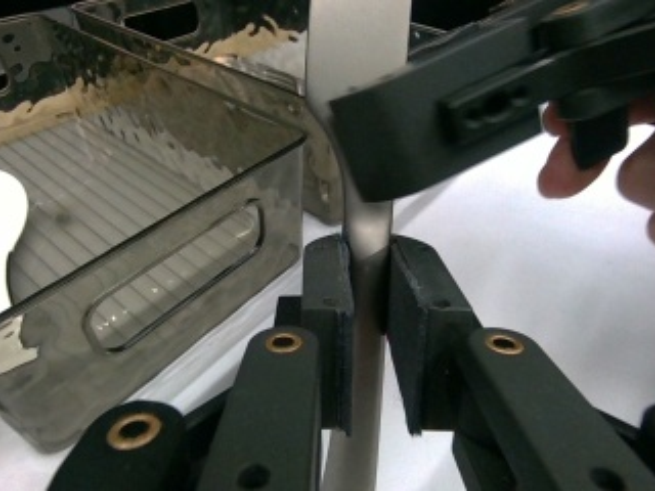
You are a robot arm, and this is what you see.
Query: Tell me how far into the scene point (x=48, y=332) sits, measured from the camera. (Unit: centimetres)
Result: I'd estimate 13.7 centimetres.
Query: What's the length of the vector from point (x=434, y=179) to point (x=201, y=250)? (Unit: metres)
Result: Best guess: 0.185 metres.
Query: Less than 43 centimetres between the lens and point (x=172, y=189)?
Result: yes
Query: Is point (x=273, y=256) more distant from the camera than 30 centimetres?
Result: no
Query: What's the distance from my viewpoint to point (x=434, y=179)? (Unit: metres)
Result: The depth is 0.091 metres.
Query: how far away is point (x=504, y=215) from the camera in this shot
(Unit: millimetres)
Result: 290 millimetres or so.
